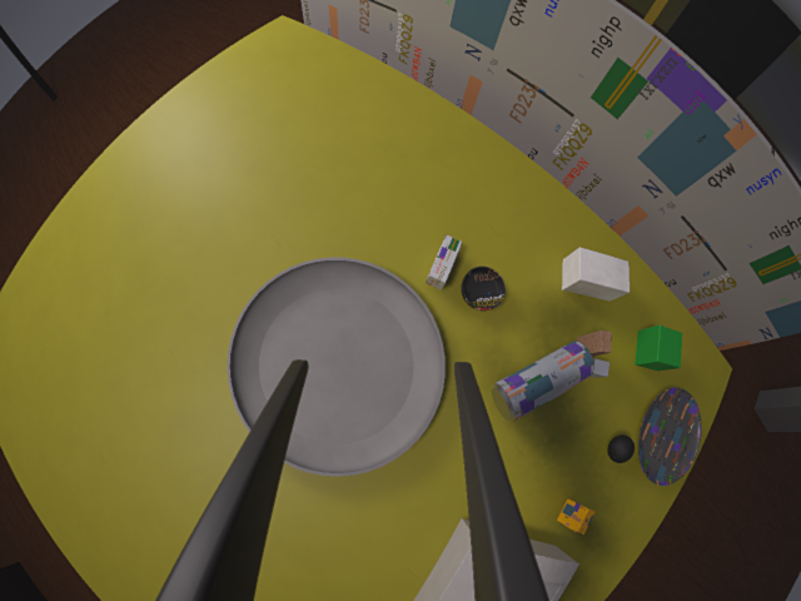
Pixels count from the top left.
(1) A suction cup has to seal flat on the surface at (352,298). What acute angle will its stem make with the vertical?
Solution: 0°
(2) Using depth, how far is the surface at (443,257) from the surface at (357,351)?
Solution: 0.159 metres
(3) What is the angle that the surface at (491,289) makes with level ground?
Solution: 1°
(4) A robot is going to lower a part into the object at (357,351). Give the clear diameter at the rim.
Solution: 0.260 metres
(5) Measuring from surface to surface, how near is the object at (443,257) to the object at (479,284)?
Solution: 0.020 metres
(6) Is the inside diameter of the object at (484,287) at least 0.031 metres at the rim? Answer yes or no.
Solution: yes
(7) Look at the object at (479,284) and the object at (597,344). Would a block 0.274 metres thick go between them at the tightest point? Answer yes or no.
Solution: no
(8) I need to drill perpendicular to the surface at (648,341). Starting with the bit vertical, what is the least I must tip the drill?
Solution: 90°
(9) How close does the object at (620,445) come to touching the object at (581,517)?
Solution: 0.076 metres
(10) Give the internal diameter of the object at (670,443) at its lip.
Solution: 0.157 metres
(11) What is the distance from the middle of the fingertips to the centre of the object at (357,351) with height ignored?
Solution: 0.056 metres
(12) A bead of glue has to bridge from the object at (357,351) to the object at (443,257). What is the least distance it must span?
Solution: 0.024 metres
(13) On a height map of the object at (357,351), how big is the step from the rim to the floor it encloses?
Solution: 0.021 metres
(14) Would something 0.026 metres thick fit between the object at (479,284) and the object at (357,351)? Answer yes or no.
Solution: yes
